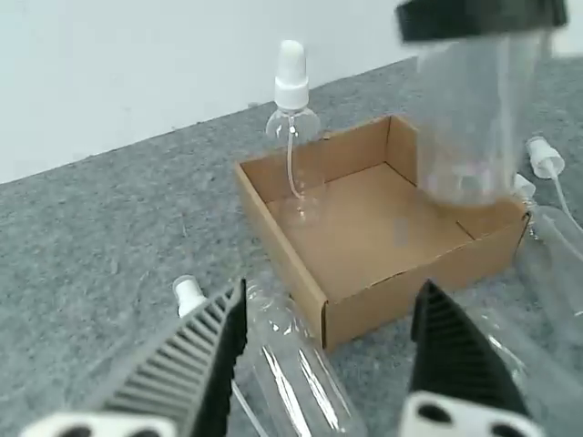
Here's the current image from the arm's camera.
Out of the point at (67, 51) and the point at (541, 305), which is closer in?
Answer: Looks like the point at (541, 305).
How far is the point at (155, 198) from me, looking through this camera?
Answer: It's 463 mm away.
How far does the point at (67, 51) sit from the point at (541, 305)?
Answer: My estimate is 541 mm.
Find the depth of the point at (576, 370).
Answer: The depth is 276 mm.
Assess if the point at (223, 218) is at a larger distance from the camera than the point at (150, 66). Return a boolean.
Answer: false
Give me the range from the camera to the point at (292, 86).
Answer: Approximately 319 mm.
